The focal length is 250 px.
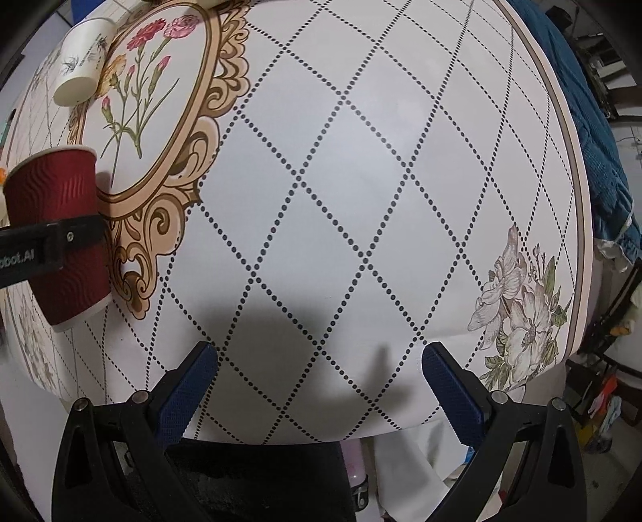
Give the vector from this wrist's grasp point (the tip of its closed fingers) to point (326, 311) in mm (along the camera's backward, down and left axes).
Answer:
(-133, 6, -6)

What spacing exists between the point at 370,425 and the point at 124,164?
488mm

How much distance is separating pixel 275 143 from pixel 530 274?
0.389 m

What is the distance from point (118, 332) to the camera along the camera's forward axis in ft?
0.853

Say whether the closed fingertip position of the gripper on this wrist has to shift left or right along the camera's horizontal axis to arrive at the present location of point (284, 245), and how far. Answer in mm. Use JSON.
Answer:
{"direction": "left", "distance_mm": 37}

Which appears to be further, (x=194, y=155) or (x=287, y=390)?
(x=287, y=390)

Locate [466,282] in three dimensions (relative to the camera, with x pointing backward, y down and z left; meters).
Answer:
(-0.265, 0.013, -0.180)

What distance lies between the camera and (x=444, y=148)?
0.235m

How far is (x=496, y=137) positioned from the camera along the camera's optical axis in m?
0.232

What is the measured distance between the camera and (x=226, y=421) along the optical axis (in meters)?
0.285

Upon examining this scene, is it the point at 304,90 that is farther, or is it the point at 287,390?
the point at 287,390

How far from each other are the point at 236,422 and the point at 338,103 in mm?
421

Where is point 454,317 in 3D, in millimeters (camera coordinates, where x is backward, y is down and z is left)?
(-272, 56, -168)

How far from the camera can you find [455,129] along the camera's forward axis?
231 mm

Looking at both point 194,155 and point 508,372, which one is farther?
point 508,372

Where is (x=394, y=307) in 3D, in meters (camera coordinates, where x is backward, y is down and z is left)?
(-0.265, 0.039, -0.083)

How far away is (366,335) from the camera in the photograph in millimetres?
269

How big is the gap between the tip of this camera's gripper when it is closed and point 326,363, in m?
0.160

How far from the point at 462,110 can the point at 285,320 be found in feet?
1.115

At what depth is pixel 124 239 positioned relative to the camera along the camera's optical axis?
242mm

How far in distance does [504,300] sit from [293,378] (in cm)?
30.4

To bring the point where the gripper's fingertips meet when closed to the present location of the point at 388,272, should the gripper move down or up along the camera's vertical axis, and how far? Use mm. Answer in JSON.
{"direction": "up", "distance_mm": 37}

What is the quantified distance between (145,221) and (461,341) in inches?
16.84

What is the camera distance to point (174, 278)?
0.825 feet

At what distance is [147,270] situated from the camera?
24.9 centimetres
